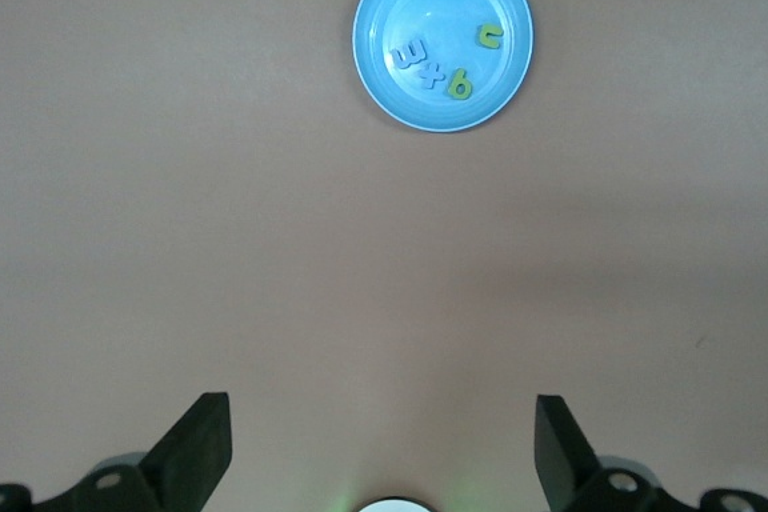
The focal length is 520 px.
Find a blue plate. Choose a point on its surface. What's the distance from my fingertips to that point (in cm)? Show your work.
Where the fingertips would meet: at (382, 423), depth ≈ 16.4 cm
Blue plate: at (442, 39), depth ≈ 58.9 cm
Forward = object depth - fingertip depth = 58.9 - 16.4 = 42.5 cm
Right of the fingertips ≈ 4.1 cm
Down from the fingertips ≈ -27.8 cm
Distance = sqrt(forward^2 + right^2 + down^2) = sqrt(42.5^2 + 4.1^2 + (-27.8)^2) = 50.9 cm
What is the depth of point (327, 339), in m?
0.669
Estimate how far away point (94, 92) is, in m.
0.616
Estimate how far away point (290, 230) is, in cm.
64.2
